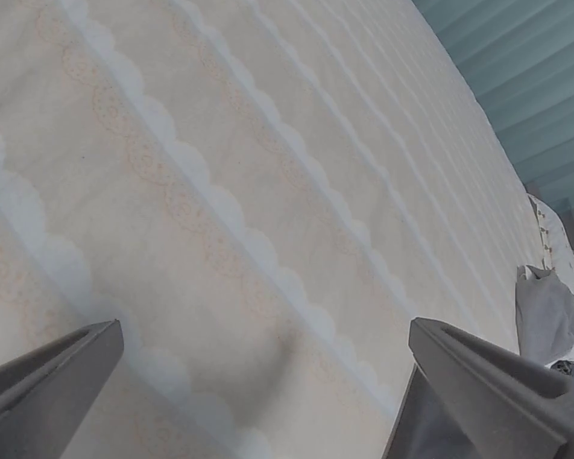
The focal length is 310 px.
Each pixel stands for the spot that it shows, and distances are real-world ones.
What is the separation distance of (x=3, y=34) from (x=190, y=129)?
0.347 feet

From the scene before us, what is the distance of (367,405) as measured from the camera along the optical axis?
19.0 cm

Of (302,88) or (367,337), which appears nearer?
(367,337)

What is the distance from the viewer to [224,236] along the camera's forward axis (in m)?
0.152

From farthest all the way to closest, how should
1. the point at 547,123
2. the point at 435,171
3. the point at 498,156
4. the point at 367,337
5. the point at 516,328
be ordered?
the point at 547,123 → the point at 498,156 → the point at 516,328 → the point at 435,171 → the point at 367,337

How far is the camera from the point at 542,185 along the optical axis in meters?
1.392

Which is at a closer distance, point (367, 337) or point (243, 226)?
point (243, 226)

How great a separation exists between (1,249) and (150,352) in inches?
2.67

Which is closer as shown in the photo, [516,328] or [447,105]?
[516,328]

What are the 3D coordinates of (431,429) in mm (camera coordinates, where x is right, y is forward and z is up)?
(110, 213, -156)

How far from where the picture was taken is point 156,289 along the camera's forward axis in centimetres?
12.3

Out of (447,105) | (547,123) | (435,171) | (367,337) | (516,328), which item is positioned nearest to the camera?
(367,337)

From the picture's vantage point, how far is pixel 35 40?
0.332 feet

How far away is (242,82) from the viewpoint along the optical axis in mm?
186

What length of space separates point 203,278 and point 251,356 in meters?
0.044

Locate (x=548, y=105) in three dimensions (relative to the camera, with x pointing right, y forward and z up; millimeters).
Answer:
(1241, 1140, 520)

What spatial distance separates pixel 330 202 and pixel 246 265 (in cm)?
8.5

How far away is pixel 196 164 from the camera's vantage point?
0.150 meters

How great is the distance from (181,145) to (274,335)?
107 millimetres

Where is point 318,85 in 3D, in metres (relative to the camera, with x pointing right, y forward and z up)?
(0.028, 0.247, 0.121)

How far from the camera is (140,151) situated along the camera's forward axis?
5.17 inches

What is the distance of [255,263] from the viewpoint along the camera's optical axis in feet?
0.526

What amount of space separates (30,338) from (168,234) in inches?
2.72
